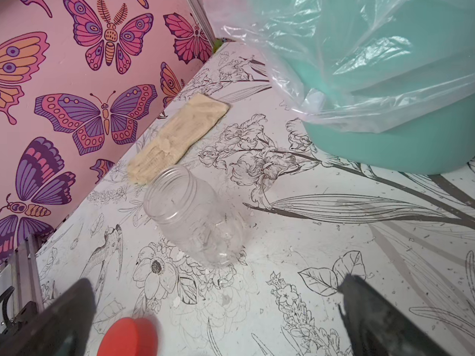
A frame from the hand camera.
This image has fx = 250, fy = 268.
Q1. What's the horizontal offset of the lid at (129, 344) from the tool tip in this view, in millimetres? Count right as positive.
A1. -103

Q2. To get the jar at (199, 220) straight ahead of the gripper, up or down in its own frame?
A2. down

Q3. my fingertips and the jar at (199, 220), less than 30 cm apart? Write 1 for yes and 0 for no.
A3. 1

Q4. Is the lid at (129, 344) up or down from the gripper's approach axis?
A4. down

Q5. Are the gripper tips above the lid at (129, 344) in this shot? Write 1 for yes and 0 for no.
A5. 1

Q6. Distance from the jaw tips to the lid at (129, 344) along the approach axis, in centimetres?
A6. 10.5

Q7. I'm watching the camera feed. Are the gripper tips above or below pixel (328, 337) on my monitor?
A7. above

